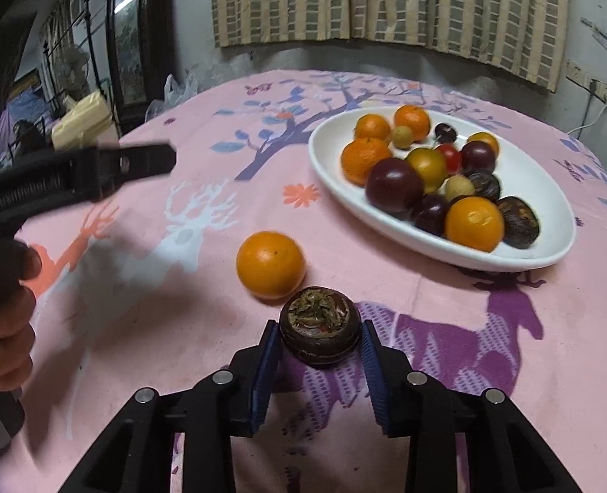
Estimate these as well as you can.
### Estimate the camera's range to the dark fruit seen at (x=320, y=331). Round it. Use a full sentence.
The depth of the dark fruit seen at (x=320, y=331) is 11 cm.

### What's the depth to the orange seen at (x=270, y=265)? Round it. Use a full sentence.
The distance from the camera to the orange seen at (x=270, y=265) is 13 cm.

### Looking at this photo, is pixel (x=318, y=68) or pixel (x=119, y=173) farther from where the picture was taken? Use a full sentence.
Between pixel (x=318, y=68) and pixel (x=119, y=173), the more distant from the lens is pixel (x=318, y=68).

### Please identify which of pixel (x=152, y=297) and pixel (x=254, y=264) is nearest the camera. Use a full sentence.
From the camera's viewpoint, the closer of pixel (x=152, y=297) and pixel (x=254, y=264) is pixel (x=254, y=264).

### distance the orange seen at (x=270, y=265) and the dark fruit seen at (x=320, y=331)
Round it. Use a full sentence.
The estimated distance from the dark fruit seen at (x=320, y=331) to the orange seen at (x=270, y=265) is 4 cm.

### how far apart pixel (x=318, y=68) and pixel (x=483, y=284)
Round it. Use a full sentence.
Going straight from pixel (x=318, y=68) to pixel (x=483, y=284) covers 115 cm.

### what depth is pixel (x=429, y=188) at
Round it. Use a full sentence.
Pixel (x=429, y=188) is at a depth of 18 cm.

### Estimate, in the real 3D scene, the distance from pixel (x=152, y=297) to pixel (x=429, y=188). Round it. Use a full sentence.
The distance of pixel (x=152, y=297) from pixel (x=429, y=188) is about 21 cm.

